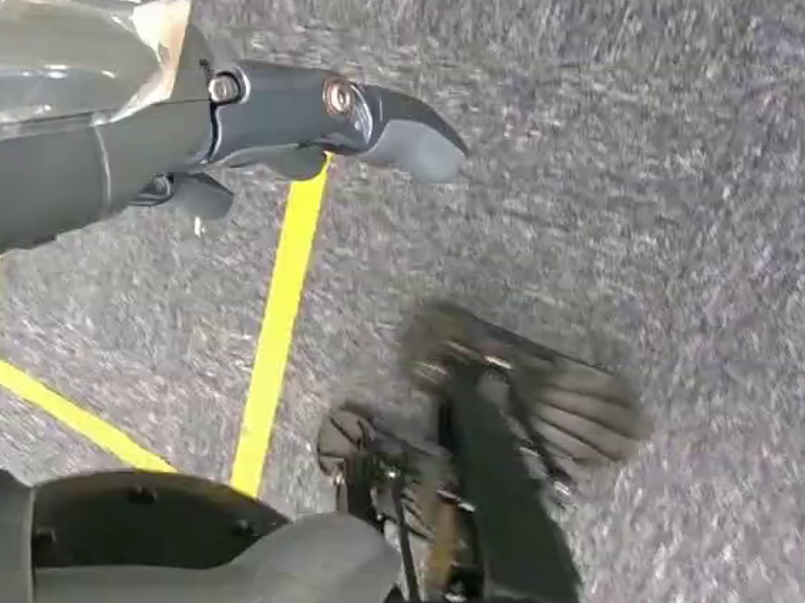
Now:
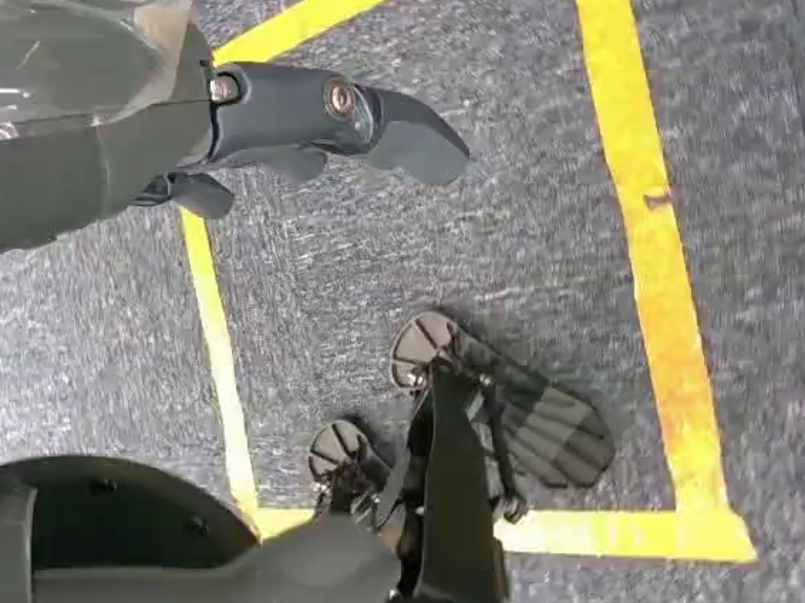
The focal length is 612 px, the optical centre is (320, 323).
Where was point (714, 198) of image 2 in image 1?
[651, 121]
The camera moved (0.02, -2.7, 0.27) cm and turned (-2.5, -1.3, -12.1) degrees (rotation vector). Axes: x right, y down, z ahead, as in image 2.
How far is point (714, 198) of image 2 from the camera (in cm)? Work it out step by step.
Same point in image 1: (651, 121)
Lens distortion: small
Without the rotation = (651, 121) rotated by (2.5, 1.3, 12.1) degrees = (713, 166)
Disparity in y = 166 - 198 = -32 px
Pixels from centre = 166 - 323 = -157 px
Depth = (focal length * move down - pixels from centre * move ahead) / disparity = (612 * (-2.7) - (-157) * 0.27) / (-32) = (-1652.4 - (-42.39)) / (-32) = -1610.01 / (-32) = 50.3 cm
